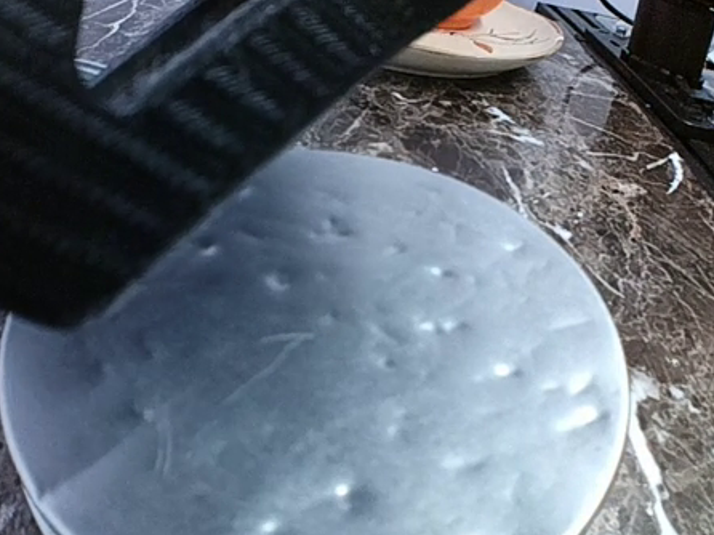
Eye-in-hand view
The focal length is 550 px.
Of the spot at pixel (506, 122) and the spot at pixel (325, 460), the shallower in depth is the spot at pixel (325, 460).
Of the spot at pixel (471, 297) and the spot at pixel (613, 64), the shallower in depth is the spot at pixel (471, 297).
Of the spot at pixel (679, 146) and the spot at pixel (645, 306), the shallower in depth is the spot at pixel (645, 306).
The distance of the spot at pixel (418, 133) from the spot at pixel (613, 64) is about 0.235 m.
The distance from the camera to the spot at pixel (418, 133) is 0.255 m.
